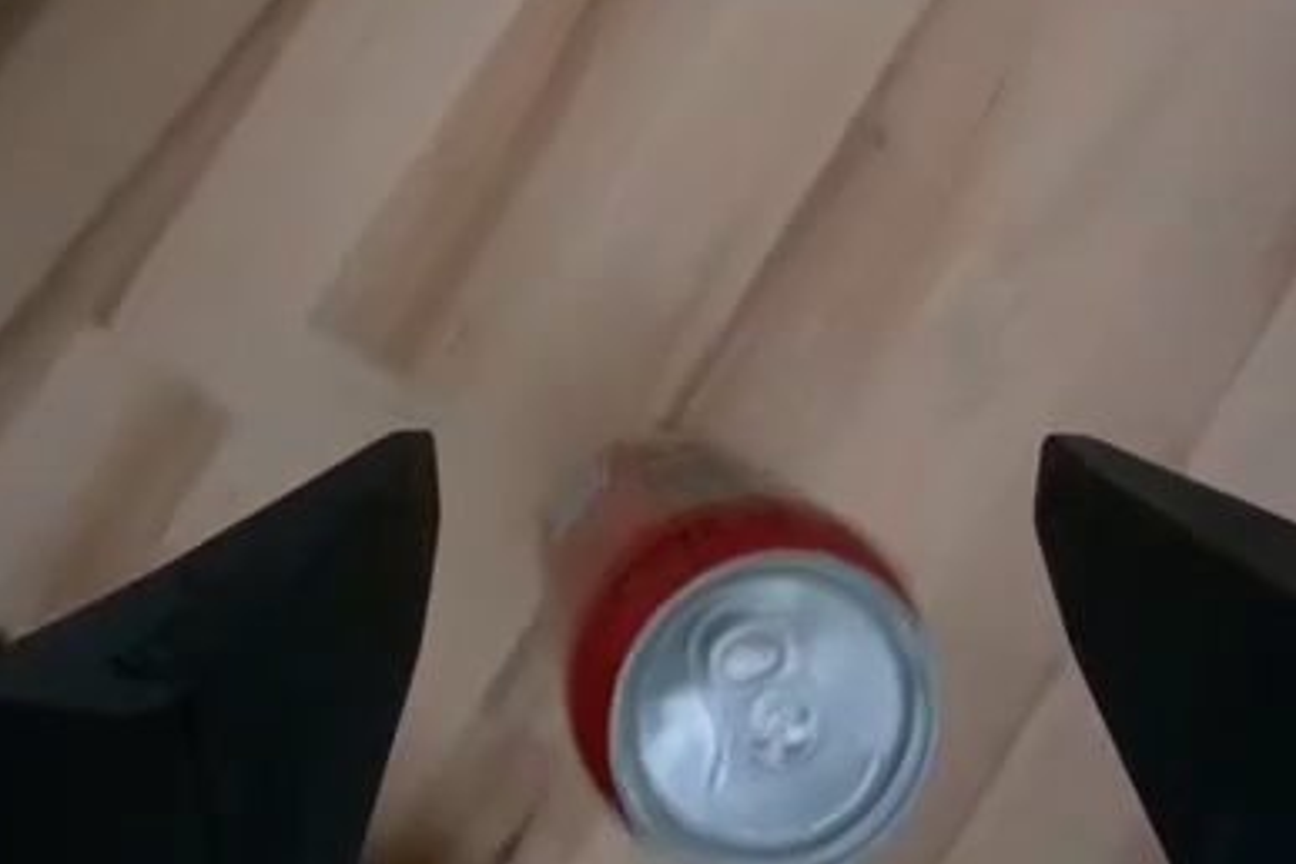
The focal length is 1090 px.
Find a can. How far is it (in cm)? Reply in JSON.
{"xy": [748, 658], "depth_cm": 17.4}
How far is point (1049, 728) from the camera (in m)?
0.315
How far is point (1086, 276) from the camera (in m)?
0.315
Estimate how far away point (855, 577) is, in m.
0.177
